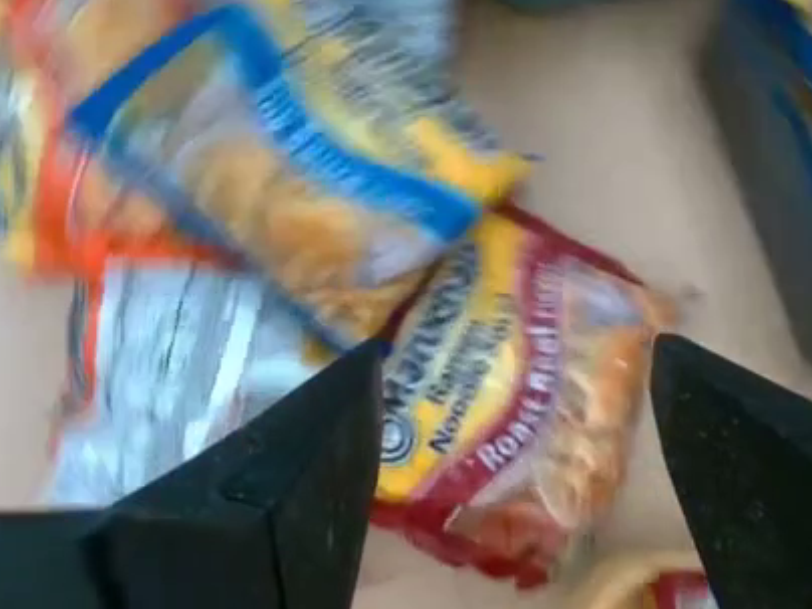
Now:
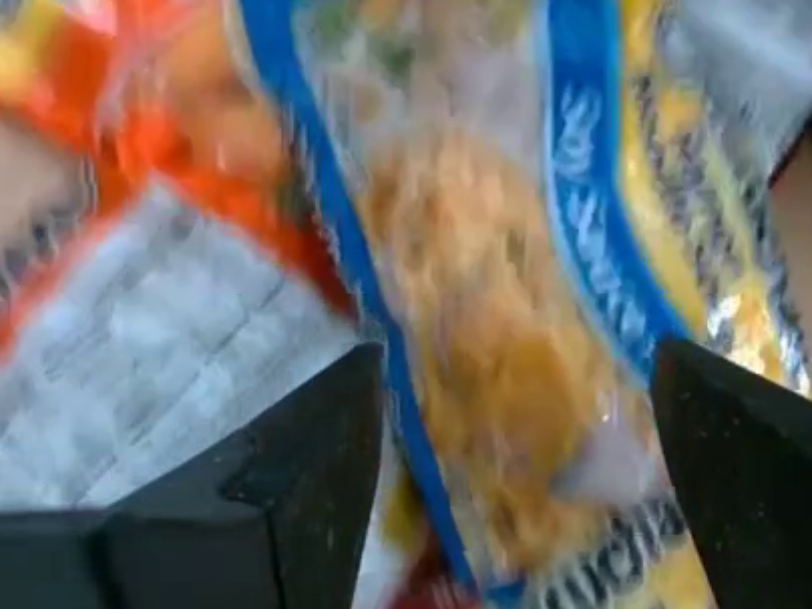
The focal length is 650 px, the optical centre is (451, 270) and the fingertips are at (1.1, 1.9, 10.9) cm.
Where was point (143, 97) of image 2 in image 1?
[83, 224]
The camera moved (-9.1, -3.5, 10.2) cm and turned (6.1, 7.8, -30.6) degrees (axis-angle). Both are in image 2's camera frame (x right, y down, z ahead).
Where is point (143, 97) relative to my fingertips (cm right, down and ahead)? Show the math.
In image 1: (83, 224)
Lens distortion: small
With the camera's turn undone = (83, 224) rotated by (-6.1, -7.8, 30.6) degrees = (32, 72)
Shift in x = 32 - 143 = -111 px
Pixels from centre = 32 - 451 = -419 px
Depth = (focal length * move right - pixels from centre * move ahead) / shift = (650 * (-9.1) - (-419) * 10.2) / (-111) = (-5915 - (-4273.8)) / (-111) = -1641.2 / (-111) = 14.8 cm
Right of the camera = (x - centre x) * depth / focal length = (143 - 451) * 14.8 / 650 = -7.0 cm
Down from the camera = (y - centre y) * depth / focal length = (97 - 270) * 14.8 / 650 = -3.9 cm
Offset = (right, down, depth) - fingertips = (-7.0, -3.9, 14.8) - (1.1, 1.9, 10.9) = (-8.1, -5.8, 3.9) cm
If I closed now, would that point be between the fingertips? no
